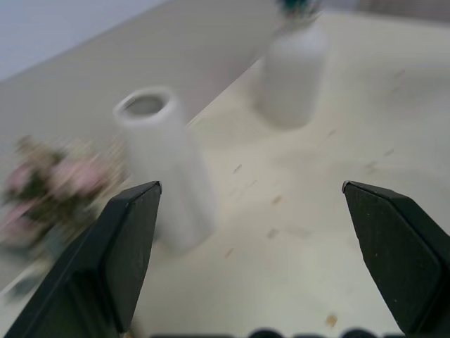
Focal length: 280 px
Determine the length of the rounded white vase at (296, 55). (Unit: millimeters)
134 millimeters
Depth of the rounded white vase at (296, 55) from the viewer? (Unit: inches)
12 inches
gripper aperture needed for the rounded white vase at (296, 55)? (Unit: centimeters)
7 centimeters
